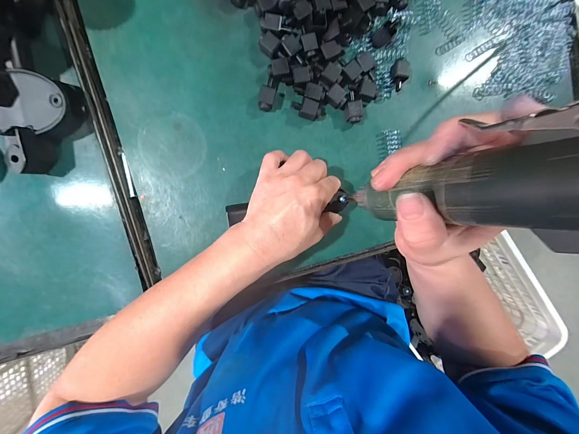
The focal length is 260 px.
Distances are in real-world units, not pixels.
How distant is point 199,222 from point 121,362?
16.6 centimetres

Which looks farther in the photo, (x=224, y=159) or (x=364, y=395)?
(x=224, y=159)

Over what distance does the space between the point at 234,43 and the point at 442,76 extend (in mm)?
276

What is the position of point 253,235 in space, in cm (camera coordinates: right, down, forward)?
(-3.5, 1.8, 25.3)

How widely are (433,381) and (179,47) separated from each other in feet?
1.491

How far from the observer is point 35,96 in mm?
282

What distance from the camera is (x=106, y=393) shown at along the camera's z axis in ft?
0.739

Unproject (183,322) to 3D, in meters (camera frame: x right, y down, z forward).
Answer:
(-0.097, 0.097, 0.241)

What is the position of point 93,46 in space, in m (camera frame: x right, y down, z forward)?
(-0.234, -0.204, 0.312)

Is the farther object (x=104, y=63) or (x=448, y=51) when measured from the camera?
(x=448, y=51)

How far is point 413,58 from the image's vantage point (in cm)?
34.4

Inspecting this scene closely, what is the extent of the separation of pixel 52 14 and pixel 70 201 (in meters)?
0.215

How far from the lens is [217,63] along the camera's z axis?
328mm

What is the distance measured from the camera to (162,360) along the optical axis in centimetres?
24.6

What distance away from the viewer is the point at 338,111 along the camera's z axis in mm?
343

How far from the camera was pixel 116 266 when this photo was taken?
0.329 m

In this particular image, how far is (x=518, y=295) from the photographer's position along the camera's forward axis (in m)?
0.915

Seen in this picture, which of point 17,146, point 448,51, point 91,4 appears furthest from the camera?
point 448,51

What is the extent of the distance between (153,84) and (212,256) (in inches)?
9.10

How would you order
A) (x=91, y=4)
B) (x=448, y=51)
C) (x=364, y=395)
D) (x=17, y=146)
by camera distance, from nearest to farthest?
(x=364, y=395) → (x=17, y=146) → (x=91, y=4) → (x=448, y=51)

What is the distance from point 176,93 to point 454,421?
43.0 cm

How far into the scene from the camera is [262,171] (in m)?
0.290
